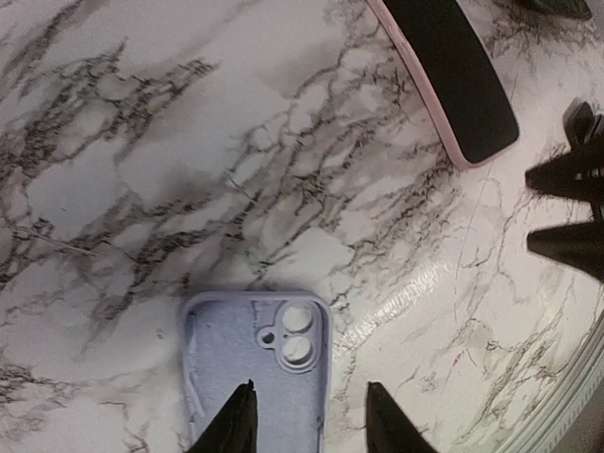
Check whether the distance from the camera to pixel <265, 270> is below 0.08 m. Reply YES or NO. NO
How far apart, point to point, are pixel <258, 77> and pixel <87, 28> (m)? 0.11
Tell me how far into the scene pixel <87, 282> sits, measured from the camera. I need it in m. 0.14
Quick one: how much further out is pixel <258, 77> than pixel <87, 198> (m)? 0.02
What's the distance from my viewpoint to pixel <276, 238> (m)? 0.16
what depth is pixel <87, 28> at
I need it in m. 0.13
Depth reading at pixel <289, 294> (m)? 0.16
